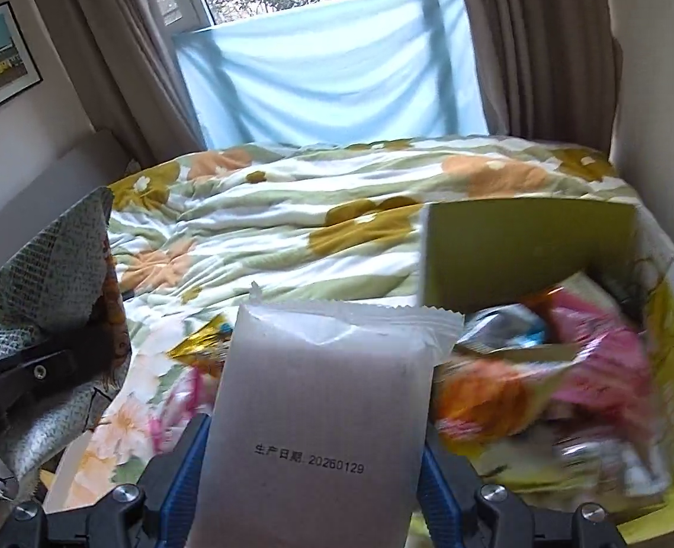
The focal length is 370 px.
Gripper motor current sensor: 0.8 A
Question: From the camera's point of view, which is nearer: the bed at (x=305, y=209) or the white snack packet at (x=315, y=429)?
Answer: the white snack packet

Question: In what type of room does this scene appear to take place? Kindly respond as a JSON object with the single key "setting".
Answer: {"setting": "bedroom"}

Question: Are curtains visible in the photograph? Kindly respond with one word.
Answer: Yes

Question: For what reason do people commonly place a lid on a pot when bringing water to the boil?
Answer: A lid retains heat, so the water boils more quickly.

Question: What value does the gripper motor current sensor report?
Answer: 0.8 A

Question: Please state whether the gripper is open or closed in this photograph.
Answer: Closed around a white packet

Question: How far is the surface at (x=469, y=337) from where the picture was taken? No need to be exact.
Answer: 267 mm

Question: camera to the surface at (x=559, y=114) distance pls
No need to be exact.
Answer: 1107 mm

